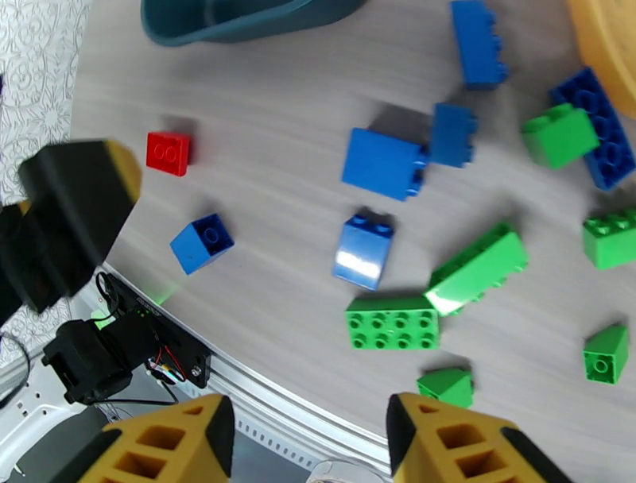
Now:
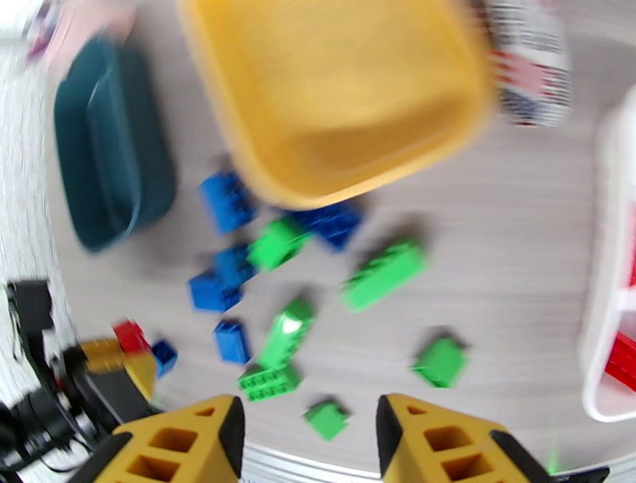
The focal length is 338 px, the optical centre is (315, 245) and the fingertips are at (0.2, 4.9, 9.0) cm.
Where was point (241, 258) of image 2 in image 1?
[470, 131]
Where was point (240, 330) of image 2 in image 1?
[390, 239]
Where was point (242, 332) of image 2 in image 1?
[390, 242]
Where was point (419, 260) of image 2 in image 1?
out of view
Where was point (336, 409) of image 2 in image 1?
[470, 380]
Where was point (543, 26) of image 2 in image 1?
out of view
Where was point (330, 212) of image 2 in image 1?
[612, 135]
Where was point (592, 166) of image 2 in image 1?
out of view
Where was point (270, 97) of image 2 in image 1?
out of view
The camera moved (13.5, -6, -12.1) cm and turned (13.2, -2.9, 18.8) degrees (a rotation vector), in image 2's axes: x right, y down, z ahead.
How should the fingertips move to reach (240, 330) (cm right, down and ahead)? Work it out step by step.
In image 1: (390, 239)
Lens distortion: small
With the camera's turn undone = (390, 239) rotated by (-13.2, 2.9, -18.8) degrees = (416, 289)
Disparity in x = 416 - 240 = 176 px
Pixels from centre = 416 - 315 = 101 px
Depth = (focal length * move right - pixels from centre * move ahead) / disparity = (338 * 13.5 - 101 * (-12.1)) / 176 = (4563 - (-1222.1)) / 176 = 5785.1 / 176 = 32.9 cm
Right of the camera ~ -7.6 cm
Down from the camera ~ 8.7 cm
From the fingertips = (right, down, depth) - fingertips = (-7.6, 8.7, 32.9) - (0.2, 4.9, 9.0) = (-7.8, 3.8, 23.9) cm
Is that point where the fingertips would close? no
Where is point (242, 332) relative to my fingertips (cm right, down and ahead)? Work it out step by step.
In image 1: (390, 242)
Lens distortion: small
With the camera's turn undone = (390, 242) rotated by (-13.2, 2.9, -18.8) degrees = (417, 292)
Disparity in x = 417 - 242 = 175 px
Pixels from centre = 417 - 315 = 102 px
Depth = (focal length * move right - pixels from centre * move ahead) / disparity = (338 * 13.5 - 102 * (-12.1)) / 175 = (4563 - (-1234.2)) / 175 = 5797.2 / 175 = 33.1 cm
Right of the camera ~ -7.5 cm
Down from the camera ~ 8.9 cm
From the fingertips = (right, down, depth) - fingertips = (-7.5, 8.9, 33.1) - (0.2, 4.9, 9.0) = (-7.7, 4.0, 24.1) cm
Is that point where the fingertips would close? no
